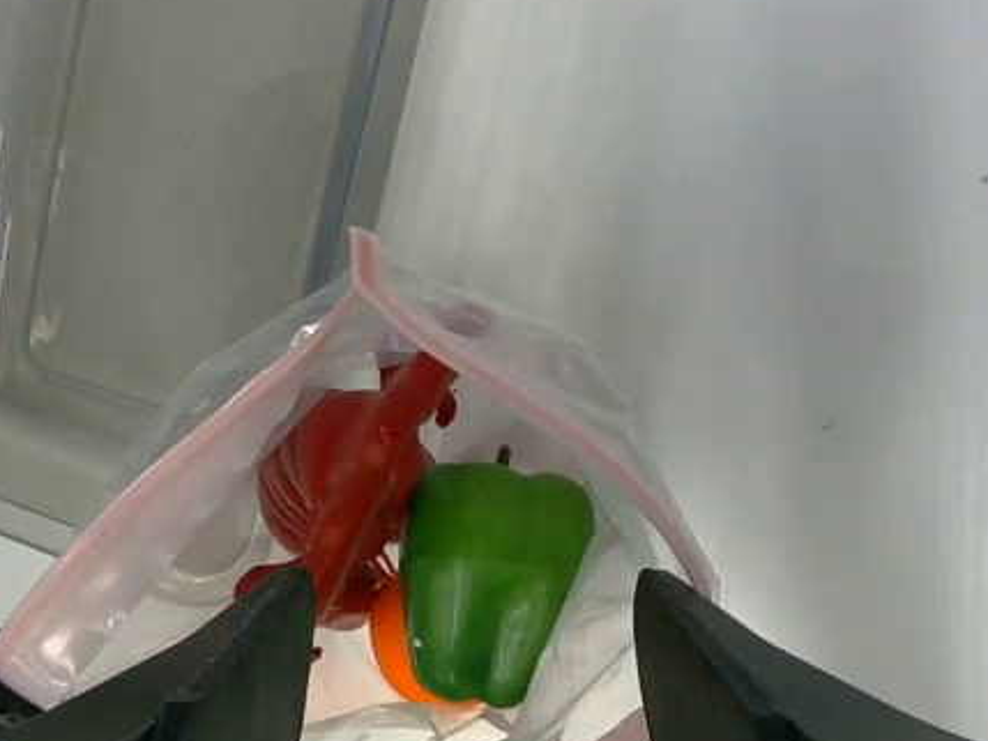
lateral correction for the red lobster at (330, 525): Left.
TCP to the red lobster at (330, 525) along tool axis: 3.2 cm.
